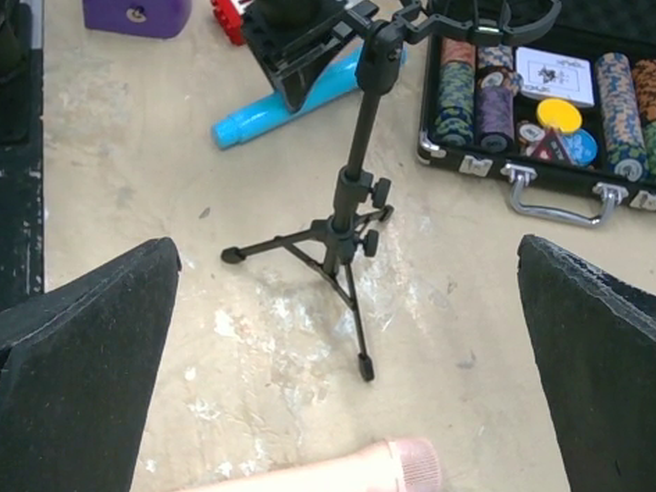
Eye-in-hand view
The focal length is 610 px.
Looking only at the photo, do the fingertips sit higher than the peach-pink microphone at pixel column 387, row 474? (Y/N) Y
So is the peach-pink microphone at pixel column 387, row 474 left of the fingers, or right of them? right
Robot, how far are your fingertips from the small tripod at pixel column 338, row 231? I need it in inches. 12.2 inches
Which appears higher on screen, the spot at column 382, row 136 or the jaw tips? the spot at column 382, row 136
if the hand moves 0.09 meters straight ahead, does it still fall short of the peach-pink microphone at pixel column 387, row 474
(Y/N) N
